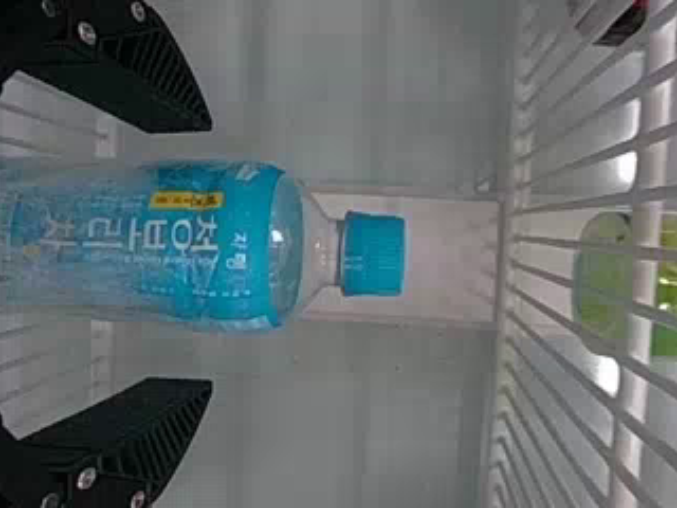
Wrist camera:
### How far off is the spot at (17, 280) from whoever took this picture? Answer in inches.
About 6.9 inches

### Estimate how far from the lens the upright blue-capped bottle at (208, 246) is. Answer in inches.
About 5.8 inches

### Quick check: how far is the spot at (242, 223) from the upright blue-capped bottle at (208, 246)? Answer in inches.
About 0.5 inches

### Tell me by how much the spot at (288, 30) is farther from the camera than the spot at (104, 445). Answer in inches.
About 8.3 inches

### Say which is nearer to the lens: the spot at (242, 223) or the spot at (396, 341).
The spot at (242, 223)

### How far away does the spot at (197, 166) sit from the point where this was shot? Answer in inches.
About 6.5 inches

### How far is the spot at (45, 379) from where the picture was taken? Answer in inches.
About 12.3 inches

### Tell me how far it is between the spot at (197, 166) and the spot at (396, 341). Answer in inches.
About 8.3 inches

